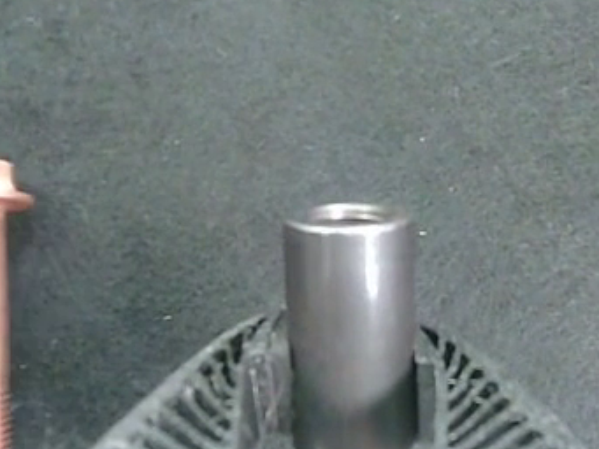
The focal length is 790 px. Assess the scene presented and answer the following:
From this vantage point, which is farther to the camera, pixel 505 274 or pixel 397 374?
pixel 505 274

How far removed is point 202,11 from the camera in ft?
0.647

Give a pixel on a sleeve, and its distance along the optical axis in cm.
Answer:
[352,285], 11.5 cm

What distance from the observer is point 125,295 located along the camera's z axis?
0.593ft

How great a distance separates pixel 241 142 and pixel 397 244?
8.0 centimetres

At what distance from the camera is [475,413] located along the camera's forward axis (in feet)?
0.347

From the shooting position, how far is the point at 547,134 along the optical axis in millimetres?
186

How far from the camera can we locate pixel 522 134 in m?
0.186

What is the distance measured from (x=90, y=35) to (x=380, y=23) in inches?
2.73

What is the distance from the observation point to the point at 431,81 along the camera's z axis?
190 mm

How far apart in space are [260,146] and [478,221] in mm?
54

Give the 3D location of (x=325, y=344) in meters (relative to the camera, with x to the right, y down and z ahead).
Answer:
(0.004, 0.018, 0.118)

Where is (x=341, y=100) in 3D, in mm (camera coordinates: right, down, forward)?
(10, -30, 190)

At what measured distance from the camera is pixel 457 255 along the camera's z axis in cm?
17.9

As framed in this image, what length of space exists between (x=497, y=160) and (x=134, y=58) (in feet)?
0.295

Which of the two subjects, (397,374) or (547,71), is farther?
(547,71)

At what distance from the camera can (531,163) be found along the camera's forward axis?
18.4 centimetres
